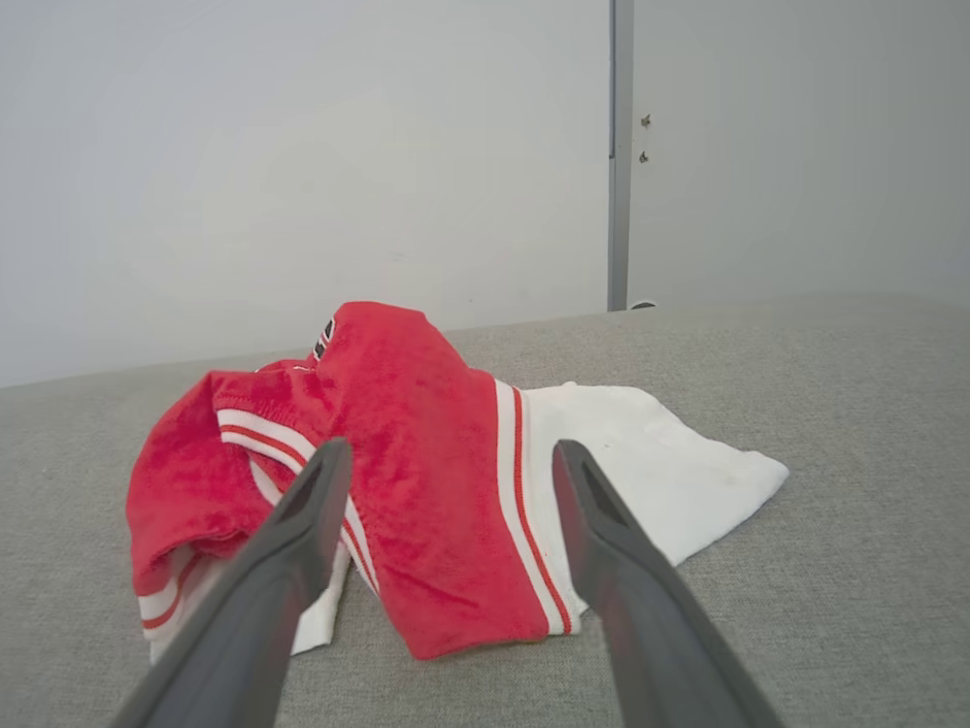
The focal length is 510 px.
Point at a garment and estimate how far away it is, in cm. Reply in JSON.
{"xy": [453, 542], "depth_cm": 18.7}
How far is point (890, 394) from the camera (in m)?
0.278
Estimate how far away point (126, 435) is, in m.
0.366
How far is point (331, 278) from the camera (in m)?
0.605
